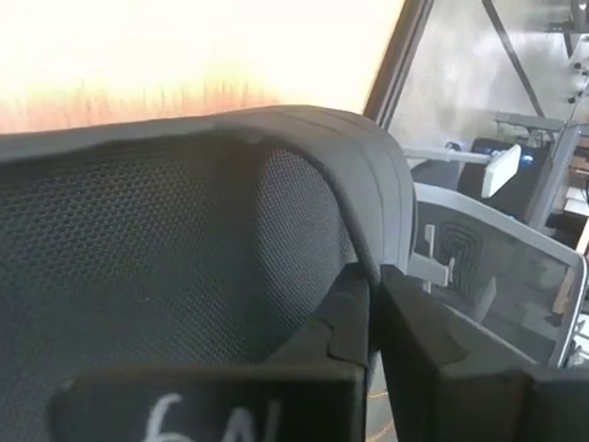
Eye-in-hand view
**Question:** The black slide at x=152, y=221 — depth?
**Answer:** 5.3 inches.

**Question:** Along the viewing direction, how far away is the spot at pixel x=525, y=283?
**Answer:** 41.5 inches.

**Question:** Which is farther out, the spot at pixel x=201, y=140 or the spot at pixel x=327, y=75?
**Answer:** It would be the spot at pixel x=327, y=75.

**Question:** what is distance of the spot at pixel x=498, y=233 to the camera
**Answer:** The spot at pixel x=498, y=233 sits about 42.5 inches away.

